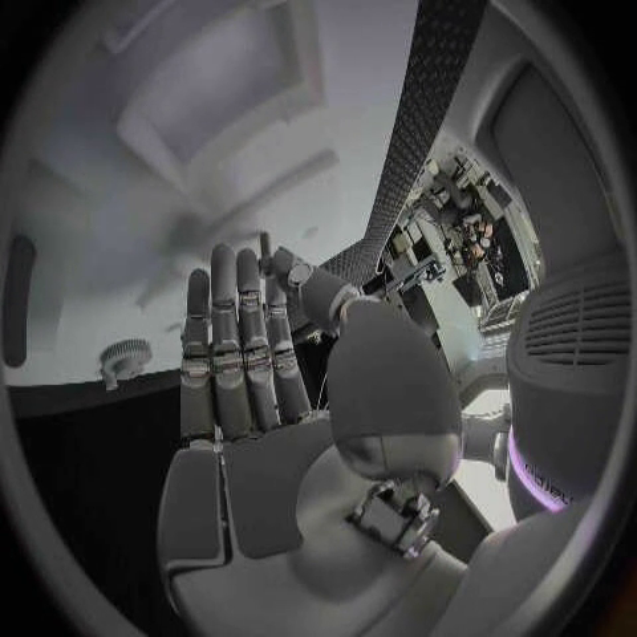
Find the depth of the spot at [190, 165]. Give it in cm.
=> 6.2 centimetres, roughly.
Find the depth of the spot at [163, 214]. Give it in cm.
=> 7.2 centimetres, roughly.
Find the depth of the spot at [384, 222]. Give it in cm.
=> 26.7 centimetres, roughly.
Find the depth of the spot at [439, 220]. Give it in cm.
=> 172.5 centimetres, roughly.
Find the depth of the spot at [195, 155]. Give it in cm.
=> 6.0 centimetres, roughly.
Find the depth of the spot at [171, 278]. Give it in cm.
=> 11.5 centimetres, roughly.
